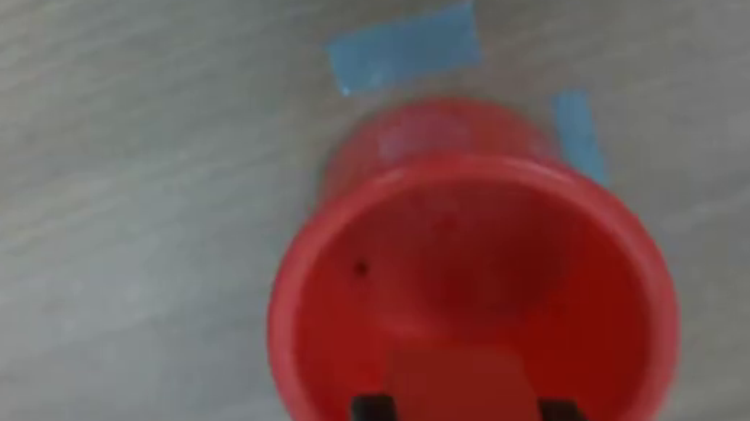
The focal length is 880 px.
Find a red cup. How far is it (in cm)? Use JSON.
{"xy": [431, 256], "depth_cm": 27.8}
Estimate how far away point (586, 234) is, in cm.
24.4
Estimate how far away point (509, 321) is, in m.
0.276
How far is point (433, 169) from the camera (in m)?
0.199
